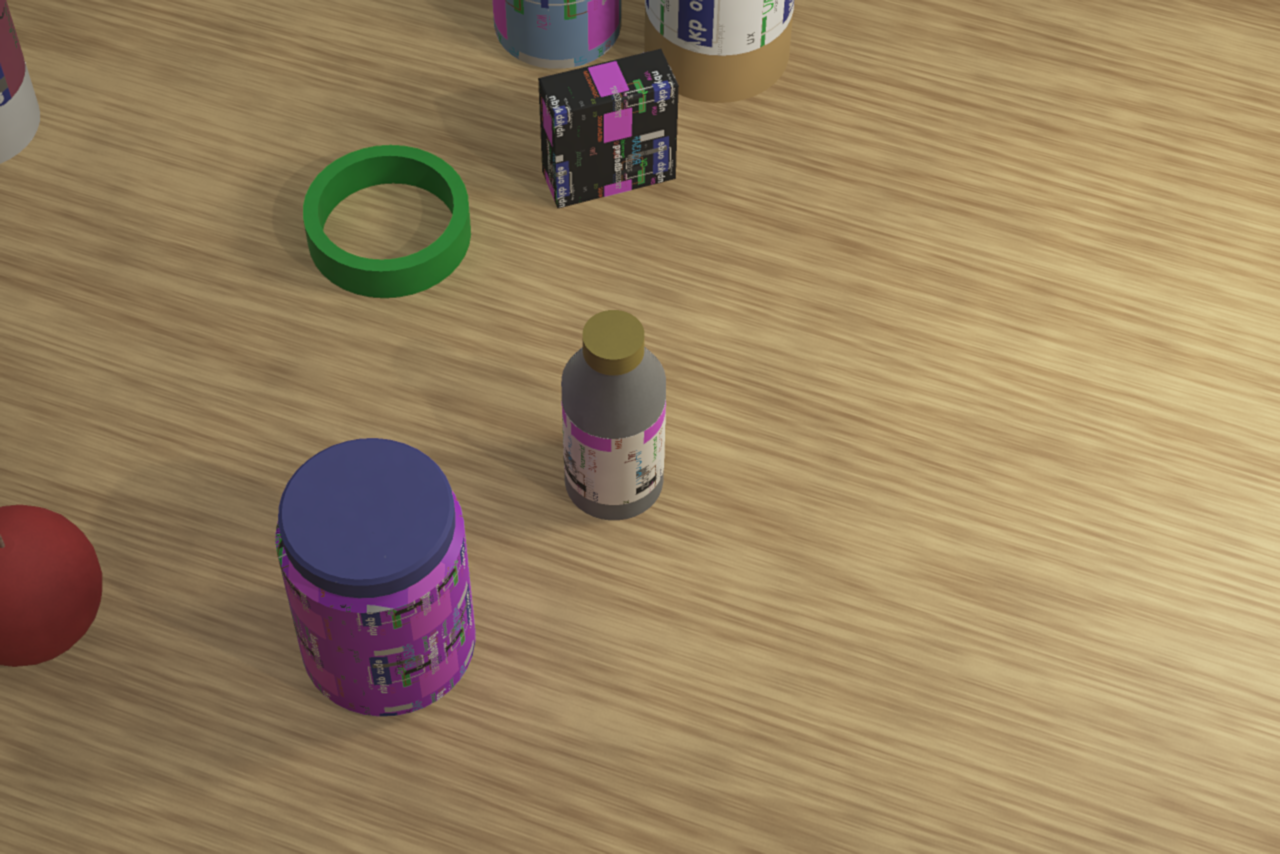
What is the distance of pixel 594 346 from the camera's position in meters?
1.066

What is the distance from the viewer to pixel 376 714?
3.556 ft

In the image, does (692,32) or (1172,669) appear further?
(692,32)

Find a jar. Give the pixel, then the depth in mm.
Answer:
(377,576), 991 mm

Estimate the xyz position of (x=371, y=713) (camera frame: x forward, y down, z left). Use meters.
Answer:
(1.084, 0.139, 0.130)

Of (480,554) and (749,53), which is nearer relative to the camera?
(480,554)

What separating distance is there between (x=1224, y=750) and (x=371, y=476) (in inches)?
17.07

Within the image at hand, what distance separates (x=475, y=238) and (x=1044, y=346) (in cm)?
32.4

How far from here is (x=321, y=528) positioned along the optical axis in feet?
3.299

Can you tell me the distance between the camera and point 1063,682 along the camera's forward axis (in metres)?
1.106

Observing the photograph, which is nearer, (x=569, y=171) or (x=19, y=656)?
(x=19, y=656)

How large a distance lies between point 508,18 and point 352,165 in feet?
0.445

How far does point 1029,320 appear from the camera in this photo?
1236mm

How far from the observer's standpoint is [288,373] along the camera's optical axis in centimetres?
121.1

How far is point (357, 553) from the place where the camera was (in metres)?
0.998

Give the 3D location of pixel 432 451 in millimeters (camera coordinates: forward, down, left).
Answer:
(1182, 13, 110)

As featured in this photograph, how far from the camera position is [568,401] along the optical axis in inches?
43.06

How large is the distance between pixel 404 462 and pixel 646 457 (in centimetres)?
14.6
